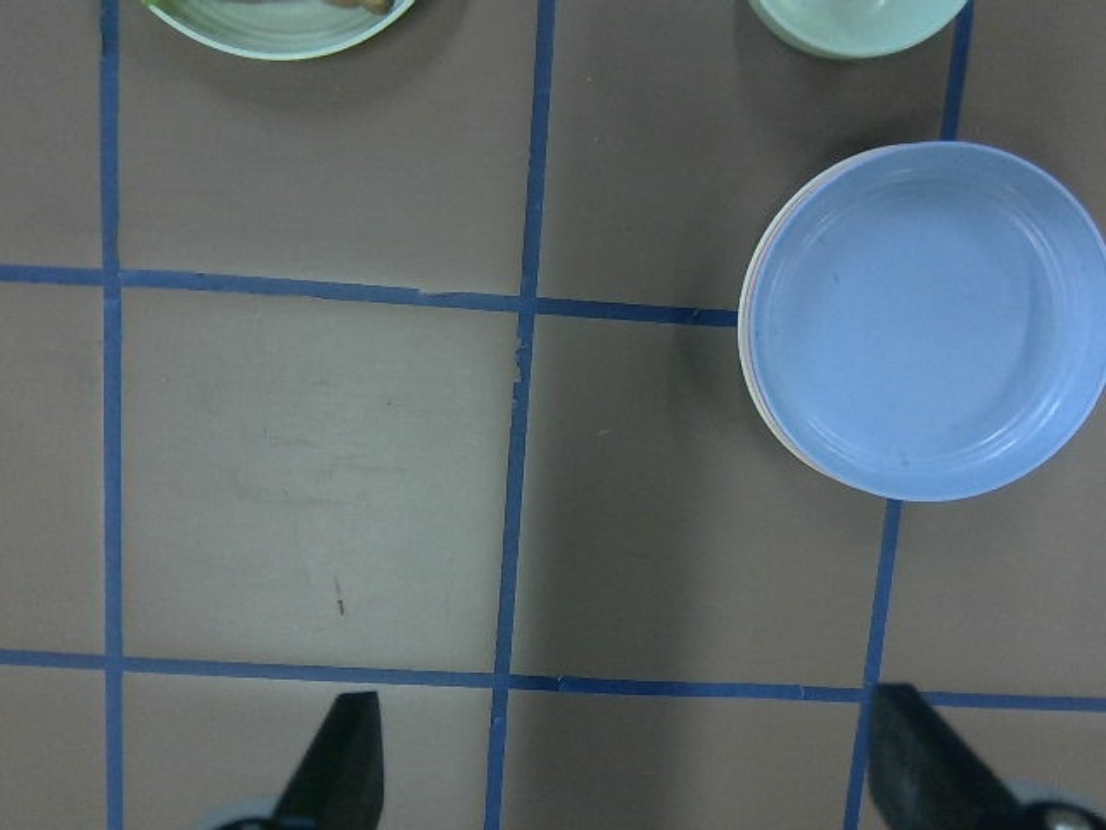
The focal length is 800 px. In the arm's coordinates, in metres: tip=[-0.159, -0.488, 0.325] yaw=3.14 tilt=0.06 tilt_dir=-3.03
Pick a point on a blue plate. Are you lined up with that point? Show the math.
Blue plate: at (923, 312)
Spot straight below the gripper: (552, 454)
Gap right in the image ≈ 0.225 m
Gap up in the image ≈ 0.081 m
Image right, in the arm's axes = (cos(yaw), sin(yaw)) = (cos(3.14), sin(3.14)) = (-1.000, 0.002)
Image up, in the arm's axes = (-sin(yaw), cos(yaw)) = (-0.002, -1.000)
Move = gap right * image right + gap up * image up = 0.225 * (-1.000, 0.002) + 0.081 * (-0.002, -1.000) = (-0.225, -0.081) m
Goal = tip + move = (-0.159, -0.488) + (-0.225, -0.081) = (-0.384, -0.569) m
Length of the move = sqrt((-0.225)^2 + (-0.081)^2) = 0.239 m
Lined up (within 0.02 m)? 0.239 >= 0.02, so no
